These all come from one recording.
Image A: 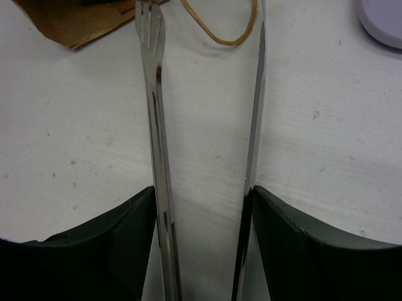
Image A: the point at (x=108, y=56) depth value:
20.2 cm
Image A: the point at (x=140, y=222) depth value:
11.0 cm
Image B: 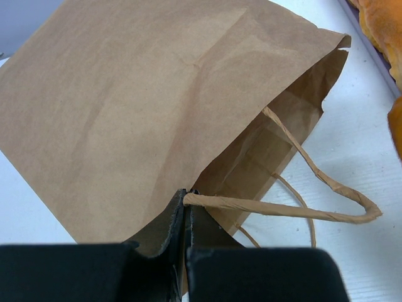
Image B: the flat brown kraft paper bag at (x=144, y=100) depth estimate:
24.2 cm
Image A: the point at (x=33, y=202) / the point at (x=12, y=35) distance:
16.3 cm
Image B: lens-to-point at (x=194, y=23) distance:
24.1 cm
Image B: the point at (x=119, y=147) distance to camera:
23.6 cm
